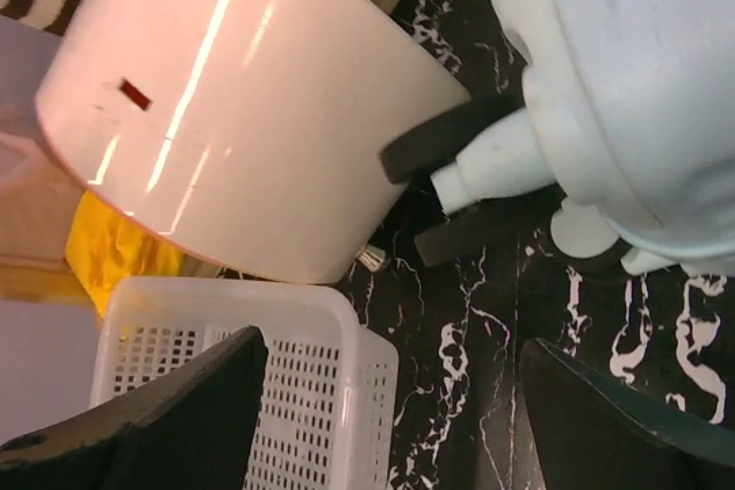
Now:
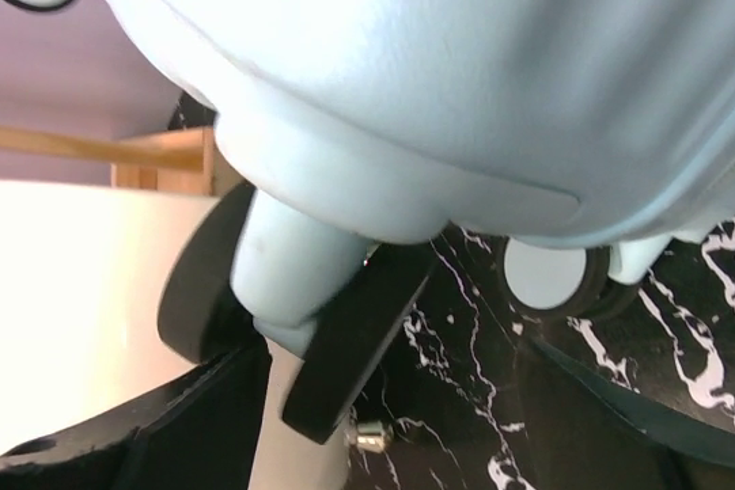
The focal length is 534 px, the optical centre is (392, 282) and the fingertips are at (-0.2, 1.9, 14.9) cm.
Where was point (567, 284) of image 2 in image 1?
[590, 249]
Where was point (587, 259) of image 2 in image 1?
[615, 243]
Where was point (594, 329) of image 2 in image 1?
[581, 284]
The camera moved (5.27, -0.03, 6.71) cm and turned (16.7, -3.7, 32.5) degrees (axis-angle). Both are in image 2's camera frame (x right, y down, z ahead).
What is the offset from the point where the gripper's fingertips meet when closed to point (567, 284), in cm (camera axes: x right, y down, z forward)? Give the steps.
Match in image 1: (590, 249)
Lens distortion: small
With the camera's turn undone = (590, 249) rotated by (-16.7, 3.7, -32.5) degrees = (621, 285)
Shift in x = 621 - 567 = 54 px
Pixels from centre = 621 - 392 = 229 px
Depth = (focal length * move right - pixels from centre * move ahead) / shift = (534 * 5.27 - 229 * 6.71) / 54 = (2814.18 - 1536.59) / 54 = 1277.59 / 54 = 23.7 cm
Right of the camera = (x - centre x) * depth / focal length = (567 - 392) * 23.7 / 534 = 7.8 cm
Down from the camera = (y - centre y) * depth / focal length = (284 - 282) * 23.7 / 534 = 0.1 cm
Offset = (right, down, depth) - fingertips = (7.8, 0.1, 23.7) - (-0.2, 1.9, 14.9) = (8.0, -1.8, 8.8) cm
Between the fingers? no
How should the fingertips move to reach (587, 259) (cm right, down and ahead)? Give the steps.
Match in image 1: (615, 243)
Lens distortion: small
With the camera's turn undone = (615, 243) rotated by (-16.7, 3.7, -32.5) degrees = (638, 266)
Shift in x = 638 - 587 = 51 px
Pixels from centre = 638 - 392 = 246 px
Depth = (focal length * move right - pixels from centre * move ahead) / shift = (534 * 5.27 - 246 * 6.71) / 51 = (2814.18 - 1650.66) / 51 = 1163.52 / 51 = 22.8 cm
Right of the camera = (x - centre x) * depth / focal length = (587 - 392) * 22.8 / 534 = 8.3 cm
Down from the camera = (y - centre y) * depth / focal length = (259 - 282) * 22.8 / 534 = -1.0 cm
Offset = (right, down, depth) - fingertips = (8.3, -1.0, 22.8) - (-0.2, 1.9, 14.9) = (8.5, -2.9, 7.9) cm
Between the fingers? no
